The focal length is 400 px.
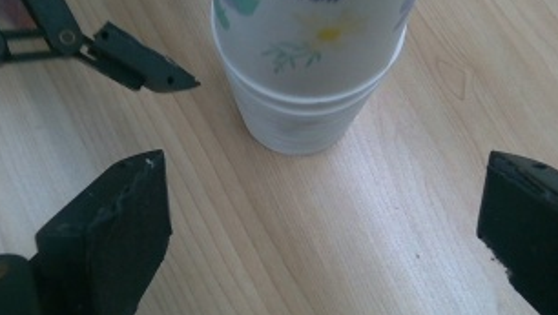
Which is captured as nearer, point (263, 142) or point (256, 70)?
point (256, 70)

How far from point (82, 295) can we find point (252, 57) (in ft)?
0.303

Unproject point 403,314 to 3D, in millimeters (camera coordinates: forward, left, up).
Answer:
(231, -73, -92)

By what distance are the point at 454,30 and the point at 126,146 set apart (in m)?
0.227

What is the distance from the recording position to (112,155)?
0.250 m

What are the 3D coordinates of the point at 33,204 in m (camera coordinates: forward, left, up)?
(0.246, 0.150, -0.029)

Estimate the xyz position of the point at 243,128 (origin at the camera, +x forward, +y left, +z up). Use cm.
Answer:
(25.1, 2.2, 1.9)

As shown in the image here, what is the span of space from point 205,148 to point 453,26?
0.182 metres

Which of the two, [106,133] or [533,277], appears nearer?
[533,277]

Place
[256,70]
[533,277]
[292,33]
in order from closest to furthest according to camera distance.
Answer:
[533,277] → [292,33] → [256,70]

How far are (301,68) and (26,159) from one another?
8.19 inches

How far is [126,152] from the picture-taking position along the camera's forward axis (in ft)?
0.820

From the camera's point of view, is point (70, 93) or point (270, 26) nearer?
point (270, 26)

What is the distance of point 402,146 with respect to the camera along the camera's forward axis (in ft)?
0.810

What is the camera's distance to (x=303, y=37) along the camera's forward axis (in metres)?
0.113

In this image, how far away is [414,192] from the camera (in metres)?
0.242

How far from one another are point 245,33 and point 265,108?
1.87 inches

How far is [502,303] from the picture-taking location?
0.231 metres

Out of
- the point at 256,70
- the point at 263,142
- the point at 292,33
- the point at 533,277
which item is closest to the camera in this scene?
the point at 533,277

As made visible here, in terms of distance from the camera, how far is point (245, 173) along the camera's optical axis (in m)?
0.246

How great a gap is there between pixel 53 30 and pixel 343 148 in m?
0.168

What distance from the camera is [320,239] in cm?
23.9

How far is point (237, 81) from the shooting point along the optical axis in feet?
0.528
